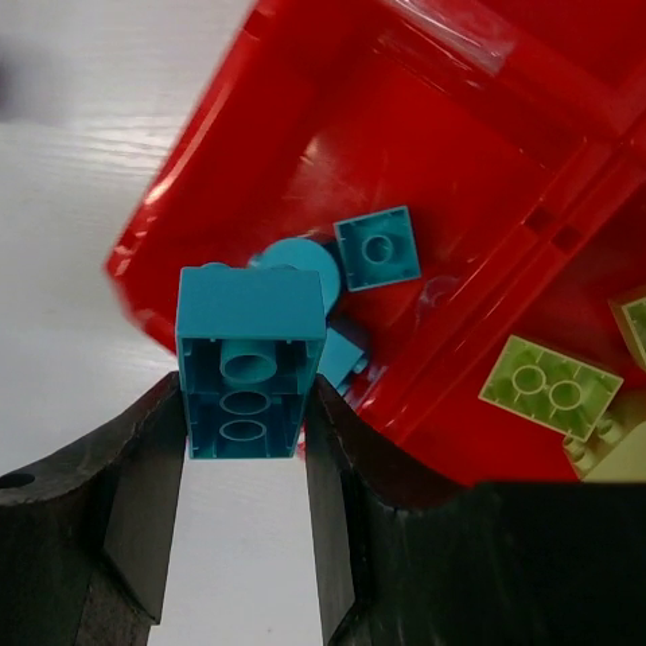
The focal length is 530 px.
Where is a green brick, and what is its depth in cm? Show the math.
Position in the image: (537, 382)
Opposite edges: (495, 365), (604, 411)
Apparent size = sqrt((604 - 495)^2 + (411 - 365)^2) = 118 px
True size ≈ 4.6 cm
Depth = focal length * true size / apparent size = 530 * 4.6 / 118 = 20.7 cm
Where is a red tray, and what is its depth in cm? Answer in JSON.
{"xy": [572, 181], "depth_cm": 15.4}
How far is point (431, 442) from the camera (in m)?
0.260
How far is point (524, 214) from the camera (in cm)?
16.3
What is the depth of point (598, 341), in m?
0.229
